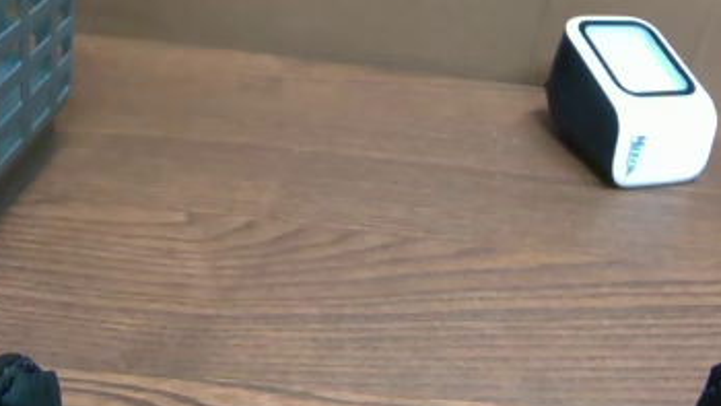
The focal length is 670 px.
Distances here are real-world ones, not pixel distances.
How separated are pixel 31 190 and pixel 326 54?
0.307 metres

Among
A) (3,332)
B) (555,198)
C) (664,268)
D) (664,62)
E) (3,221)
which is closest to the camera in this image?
(3,332)

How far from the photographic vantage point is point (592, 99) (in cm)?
48.3

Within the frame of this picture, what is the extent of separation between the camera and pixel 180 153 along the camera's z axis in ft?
1.499

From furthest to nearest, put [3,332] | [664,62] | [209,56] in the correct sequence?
[209,56]
[664,62]
[3,332]

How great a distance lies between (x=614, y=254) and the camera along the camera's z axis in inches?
16.46

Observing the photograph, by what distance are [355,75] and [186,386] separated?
362 mm

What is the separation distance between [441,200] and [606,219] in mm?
113

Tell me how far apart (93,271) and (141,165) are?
10.6 cm

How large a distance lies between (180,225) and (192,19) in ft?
0.945

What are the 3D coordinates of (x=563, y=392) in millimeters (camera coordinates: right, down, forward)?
(96, 90, 323)

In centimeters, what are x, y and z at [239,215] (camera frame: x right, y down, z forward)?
(-7.3, 0.7, 40.7)

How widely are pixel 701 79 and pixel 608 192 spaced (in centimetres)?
23.0

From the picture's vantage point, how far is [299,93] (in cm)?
55.5

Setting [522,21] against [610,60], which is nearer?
[610,60]

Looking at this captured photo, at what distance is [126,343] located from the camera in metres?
0.316

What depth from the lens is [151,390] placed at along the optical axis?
0.973 ft

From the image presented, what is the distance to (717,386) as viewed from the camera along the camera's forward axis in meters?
0.093

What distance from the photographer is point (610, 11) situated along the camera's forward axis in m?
0.589

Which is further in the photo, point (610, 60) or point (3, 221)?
point (610, 60)

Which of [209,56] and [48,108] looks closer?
[48,108]

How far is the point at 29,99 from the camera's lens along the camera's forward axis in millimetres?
361

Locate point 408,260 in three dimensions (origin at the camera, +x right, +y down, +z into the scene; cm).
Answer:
(2.8, 3.3, 39.1)
